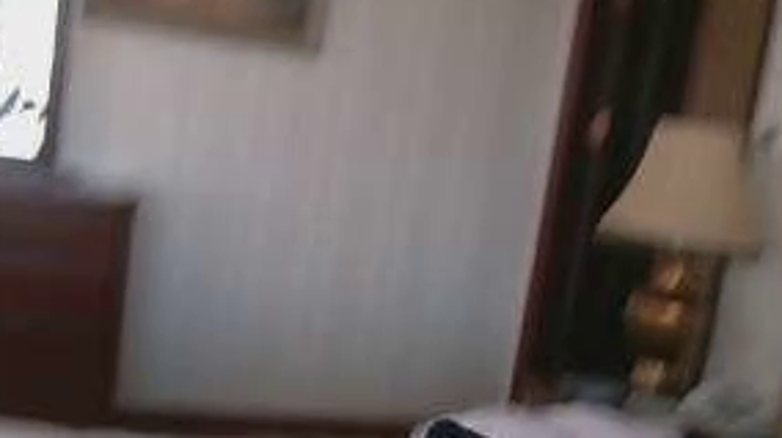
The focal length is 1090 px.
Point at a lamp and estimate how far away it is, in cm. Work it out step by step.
Location: (684, 205)
Endpoints: (629, 334), (733, 127)
Span in pixels = √((733 − 629)² + (334 − 127)²) = 232 px
True span ≈ 59.7 cm
Distance from the camera = focal length × true span / span in pixels = 1090 × 59.7 / 232 = 280.5 cm
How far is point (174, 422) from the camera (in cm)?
381.0
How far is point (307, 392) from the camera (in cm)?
399.2
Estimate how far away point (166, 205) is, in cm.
369.9
